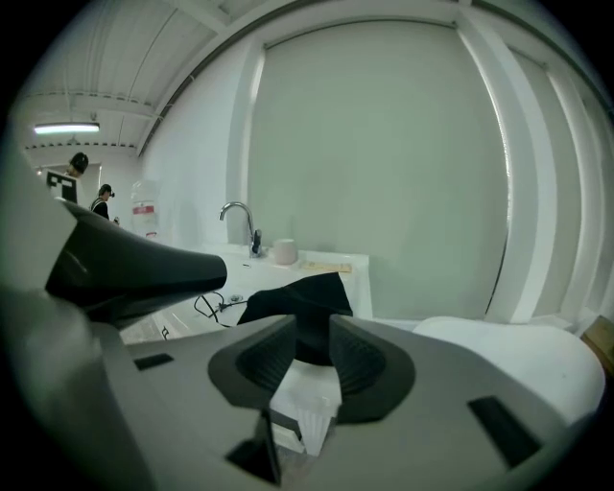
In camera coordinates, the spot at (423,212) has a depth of 565 mm.
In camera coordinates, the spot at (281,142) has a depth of 736 mm.
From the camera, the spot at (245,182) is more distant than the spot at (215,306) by 381 mm.
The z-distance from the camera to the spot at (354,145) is 616 mm.
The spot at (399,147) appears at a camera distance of 546 mm.
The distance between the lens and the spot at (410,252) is 616 mm.
